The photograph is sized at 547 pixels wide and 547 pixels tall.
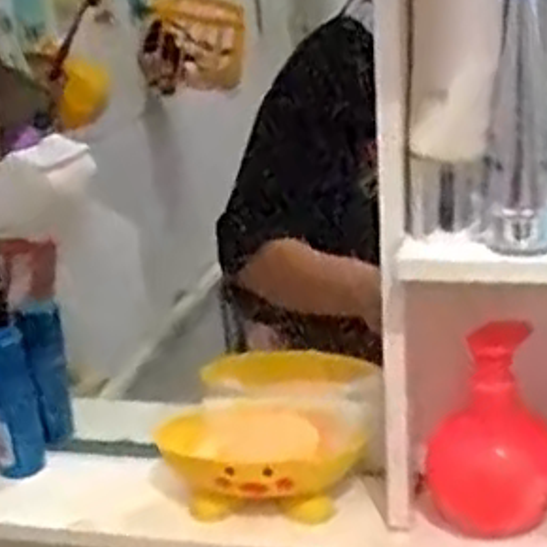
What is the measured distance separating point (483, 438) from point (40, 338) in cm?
31.3

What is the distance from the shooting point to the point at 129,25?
1.56 meters

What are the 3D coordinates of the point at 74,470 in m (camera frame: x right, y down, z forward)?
(-0.133, 0.132, 0.708)

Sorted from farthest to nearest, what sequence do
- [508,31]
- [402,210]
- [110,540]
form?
[110,540]
[402,210]
[508,31]

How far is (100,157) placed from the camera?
1.67 metres

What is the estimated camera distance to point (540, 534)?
0.60 m

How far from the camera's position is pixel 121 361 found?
1.70 m

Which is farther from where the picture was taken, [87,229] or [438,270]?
[87,229]

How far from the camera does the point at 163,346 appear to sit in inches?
65.48

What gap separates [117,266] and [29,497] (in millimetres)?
328

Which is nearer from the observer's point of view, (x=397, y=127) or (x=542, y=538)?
(x=397, y=127)

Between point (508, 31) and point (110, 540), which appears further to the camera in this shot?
point (110, 540)

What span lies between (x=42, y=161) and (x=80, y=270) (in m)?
0.10

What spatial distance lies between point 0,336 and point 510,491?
34.5 centimetres

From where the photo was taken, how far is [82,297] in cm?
97.6

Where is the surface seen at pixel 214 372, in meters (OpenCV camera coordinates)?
(-0.041, 0.067, 0.729)

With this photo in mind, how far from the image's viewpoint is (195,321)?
1.65 metres

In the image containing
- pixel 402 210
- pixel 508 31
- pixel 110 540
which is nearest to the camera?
pixel 508 31

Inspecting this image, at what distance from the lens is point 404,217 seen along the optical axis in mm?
564

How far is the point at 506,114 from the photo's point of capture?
51.4cm

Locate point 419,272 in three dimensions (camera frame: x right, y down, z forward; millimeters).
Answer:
(71, 0, 533)

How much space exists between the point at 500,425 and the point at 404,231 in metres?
0.12

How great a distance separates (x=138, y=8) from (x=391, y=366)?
1177 millimetres
